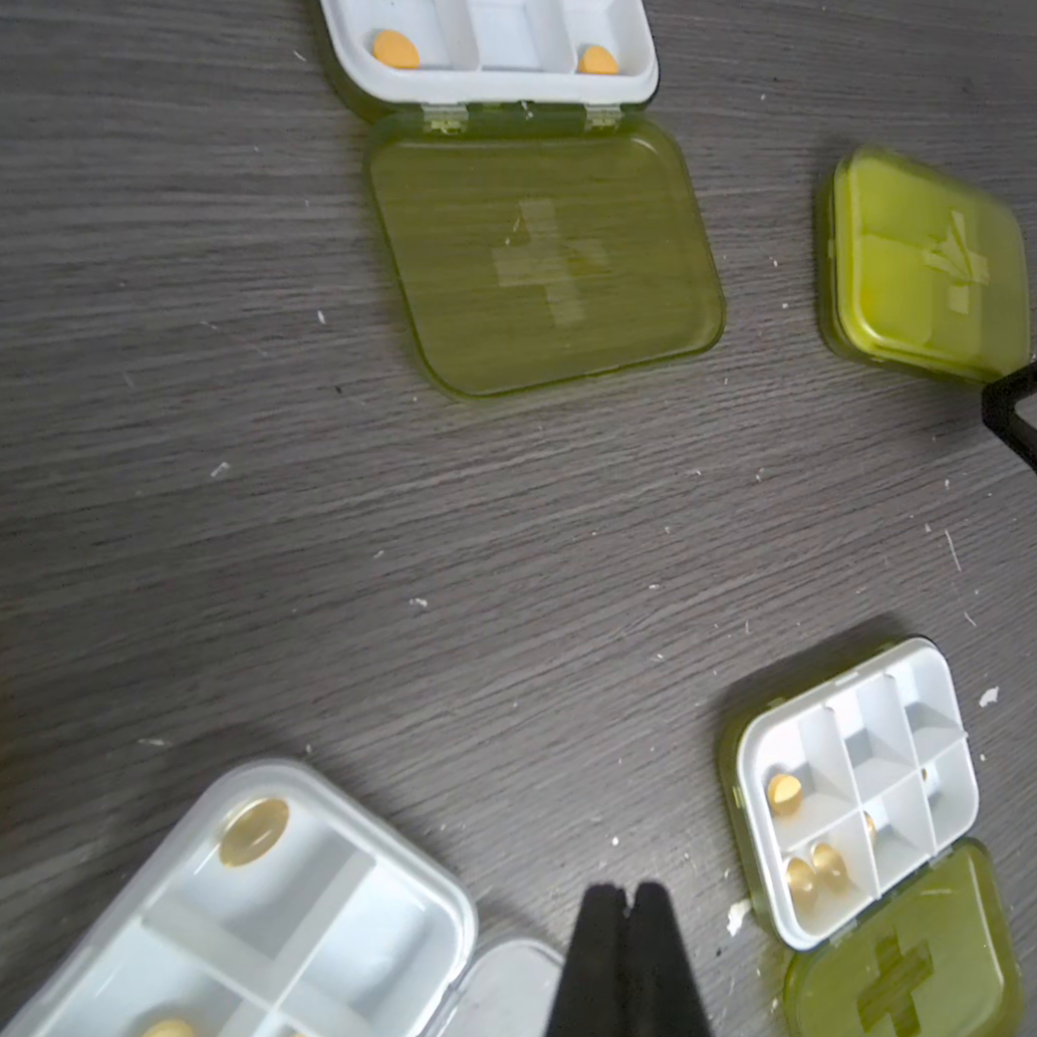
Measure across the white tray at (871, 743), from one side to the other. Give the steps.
True span ≈ 7.0 cm
Edges: (808, 692), (902, 879)
Span in the image = √((902 − 808)² + (879 − 692)²) = 209 px
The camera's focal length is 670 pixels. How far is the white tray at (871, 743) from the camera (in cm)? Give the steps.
Depth = focal length × true span ÷ span in the image = 670 × 7.0 ÷ 209 = 22.4 cm
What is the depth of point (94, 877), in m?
0.138
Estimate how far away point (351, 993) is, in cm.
15.5
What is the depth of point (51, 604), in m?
0.137
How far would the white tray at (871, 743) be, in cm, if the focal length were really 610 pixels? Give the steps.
Depth = focal length × true span ÷ span in the image = 610 × 7.0 ÷ 209 = 20.4 cm
